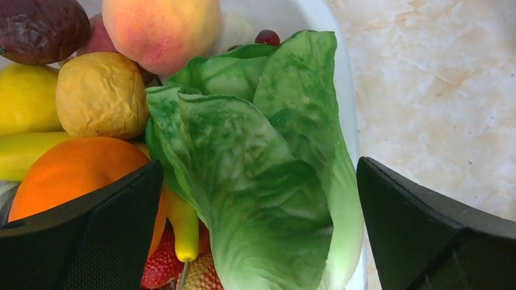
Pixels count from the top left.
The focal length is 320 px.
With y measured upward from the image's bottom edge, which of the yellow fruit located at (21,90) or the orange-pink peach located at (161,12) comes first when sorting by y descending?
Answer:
the orange-pink peach
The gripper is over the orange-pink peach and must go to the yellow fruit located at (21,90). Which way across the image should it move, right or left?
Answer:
left
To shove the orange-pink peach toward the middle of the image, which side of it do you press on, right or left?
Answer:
left
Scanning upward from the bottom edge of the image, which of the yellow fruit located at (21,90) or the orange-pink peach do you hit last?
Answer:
the orange-pink peach
